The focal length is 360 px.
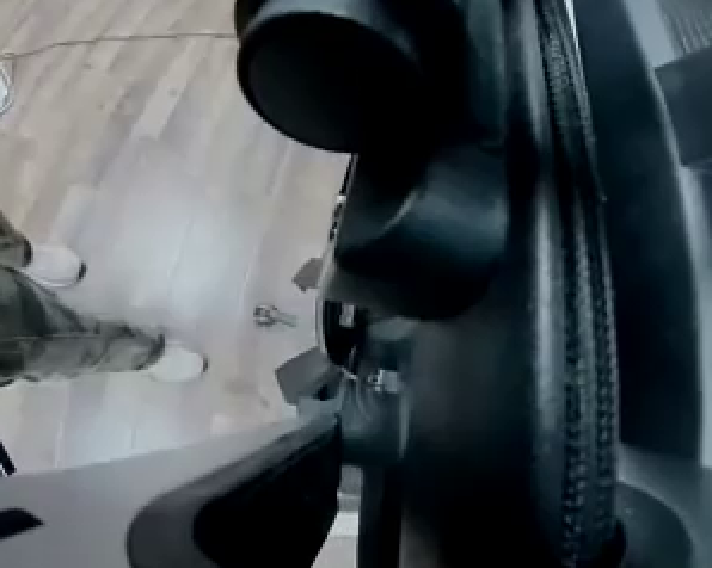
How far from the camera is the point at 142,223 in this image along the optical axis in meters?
1.018

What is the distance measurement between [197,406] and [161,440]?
0.137 m

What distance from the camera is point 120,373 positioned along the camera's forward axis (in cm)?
93.0

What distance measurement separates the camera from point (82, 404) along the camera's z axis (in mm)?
884

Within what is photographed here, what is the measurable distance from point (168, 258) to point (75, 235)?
0.305 metres

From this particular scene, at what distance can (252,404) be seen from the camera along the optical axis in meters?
1.015

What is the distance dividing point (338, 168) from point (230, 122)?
0.406 metres

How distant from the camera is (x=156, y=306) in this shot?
993mm

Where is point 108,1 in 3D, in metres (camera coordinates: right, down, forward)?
(-1.064, -1.112, 1.087)

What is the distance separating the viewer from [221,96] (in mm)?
1149

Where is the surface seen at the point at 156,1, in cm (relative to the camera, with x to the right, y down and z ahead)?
(-86.3, -112.3, 114.2)

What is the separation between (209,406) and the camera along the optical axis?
98.4 cm

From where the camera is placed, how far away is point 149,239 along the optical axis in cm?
101.7

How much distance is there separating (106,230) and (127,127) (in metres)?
0.358

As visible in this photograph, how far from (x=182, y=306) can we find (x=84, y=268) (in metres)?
0.319

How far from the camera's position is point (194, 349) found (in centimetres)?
100.2

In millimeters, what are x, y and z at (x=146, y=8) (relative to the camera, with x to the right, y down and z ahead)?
(-886, -1075, 1127)

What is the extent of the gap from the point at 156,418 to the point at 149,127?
89.9 cm
